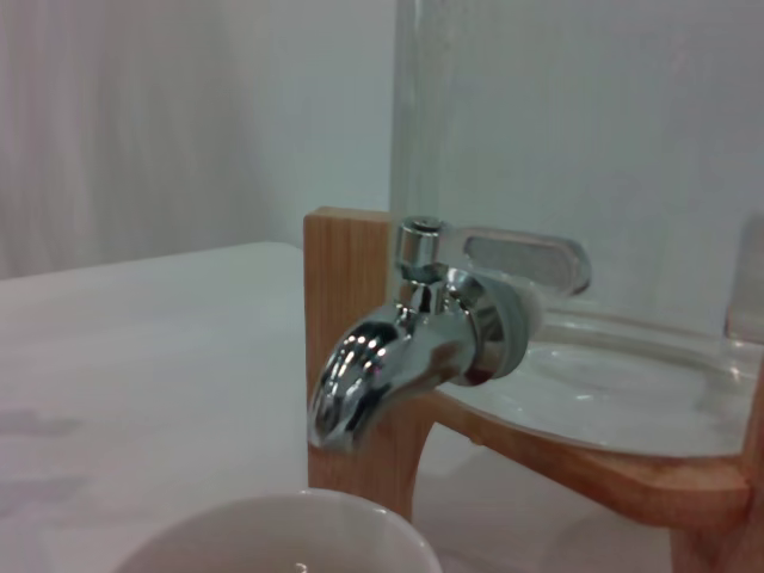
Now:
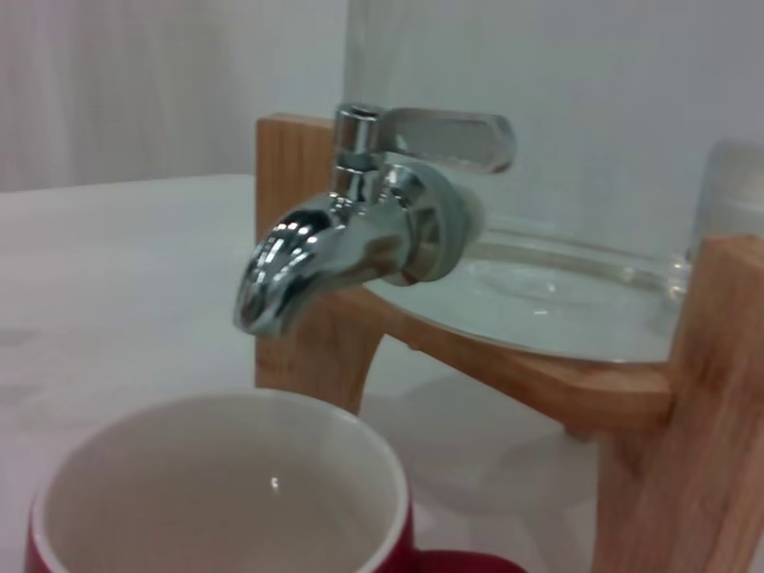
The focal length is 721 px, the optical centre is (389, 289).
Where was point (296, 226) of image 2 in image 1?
[365, 339]
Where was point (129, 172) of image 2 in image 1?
[156, 243]
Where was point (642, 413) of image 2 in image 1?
[721, 510]
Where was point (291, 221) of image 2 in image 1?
[360, 334]
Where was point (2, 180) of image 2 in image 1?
[30, 253]
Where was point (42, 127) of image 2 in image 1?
[69, 201]
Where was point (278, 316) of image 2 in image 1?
[351, 429]
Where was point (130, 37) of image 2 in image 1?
[155, 114]
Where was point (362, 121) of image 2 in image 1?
[424, 236]
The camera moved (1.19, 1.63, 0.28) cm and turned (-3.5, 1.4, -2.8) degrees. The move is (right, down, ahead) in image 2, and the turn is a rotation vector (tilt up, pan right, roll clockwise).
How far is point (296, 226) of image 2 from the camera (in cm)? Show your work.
Same point in image 1: (365, 339)
Lens distortion: small
Without the rotation = (365, 339) rotated by (3.5, -1.4, 2.8) degrees = (346, 293)
Shift in y = 293 - 226 = 67 px
Pixels from centre = 293 - 289 = 4 px
Depth = (focal length * move down - pixels from centre * move ahead) / shift = (721 * 1.63 - 4 * 0.28) / 67 = (1175.23 - 1.12) / 67 = 1174.11 / 67 = 17.5 cm
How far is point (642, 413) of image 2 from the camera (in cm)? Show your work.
Same point in image 1: (721, 510)
Lens distortion: small
Without the rotation = (721, 510) rotated by (3.5, -1.4, 2.8) degrees = (685, 476)
Shift in y = 476 - 413 = 63 px
Pixels from centre = 476 - 289 = 187 px
Depth = (focal length * move down - pixels from centre * move ahead) / shift = (721 * 1.63 - 187 * 0.28) / 63 = (1175.23 - 52.36) / 63 = 1122.87 / 63 = 17.8 cm
